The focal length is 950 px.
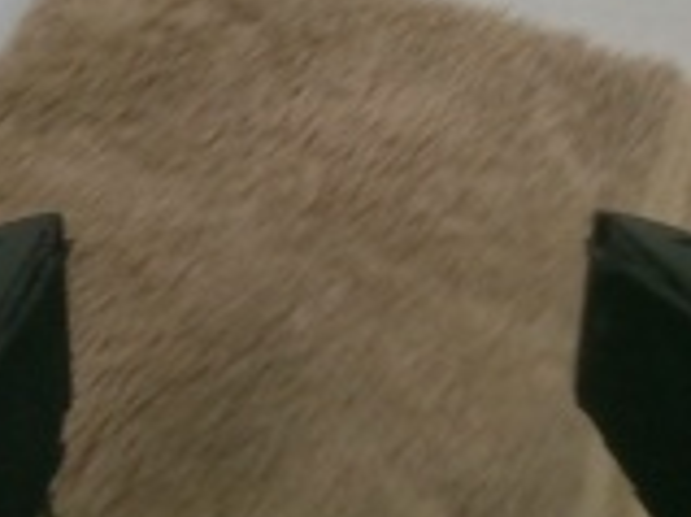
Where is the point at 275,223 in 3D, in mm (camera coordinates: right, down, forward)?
(-12, -6, 157)

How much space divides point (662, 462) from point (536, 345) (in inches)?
2.55

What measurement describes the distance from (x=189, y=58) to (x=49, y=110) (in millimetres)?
27

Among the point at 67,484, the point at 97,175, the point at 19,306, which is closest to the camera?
the point at 19,306

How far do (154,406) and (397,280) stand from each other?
44 mm

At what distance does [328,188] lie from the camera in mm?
162

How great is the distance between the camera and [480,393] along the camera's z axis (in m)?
0.150

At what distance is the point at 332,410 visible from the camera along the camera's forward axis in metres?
0.145

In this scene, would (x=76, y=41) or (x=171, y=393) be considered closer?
(x=171, y=393)

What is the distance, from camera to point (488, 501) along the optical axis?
0.142 metres

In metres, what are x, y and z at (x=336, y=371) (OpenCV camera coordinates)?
(-0.002, 0.017, 0.148)

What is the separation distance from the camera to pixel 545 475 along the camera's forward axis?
0.477 feet

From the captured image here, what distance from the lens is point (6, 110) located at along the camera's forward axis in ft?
0.517

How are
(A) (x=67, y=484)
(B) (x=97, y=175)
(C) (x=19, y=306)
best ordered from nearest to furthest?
1. (C) (x=19, y=306)
2. (A) (x=67, y=484)
3. (B) (x=97, y=175)

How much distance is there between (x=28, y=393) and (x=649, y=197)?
0.124m

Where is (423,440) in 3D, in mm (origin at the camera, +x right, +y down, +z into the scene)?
(11, 27, 146)

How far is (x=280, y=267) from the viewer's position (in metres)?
0.154

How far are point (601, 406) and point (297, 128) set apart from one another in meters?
0.082

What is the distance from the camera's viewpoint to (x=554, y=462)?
0.147 metres

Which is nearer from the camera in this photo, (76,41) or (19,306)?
(19,306)

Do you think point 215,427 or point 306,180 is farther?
point 306,180

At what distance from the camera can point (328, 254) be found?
156 mm

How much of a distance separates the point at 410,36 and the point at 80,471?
0.099 meters
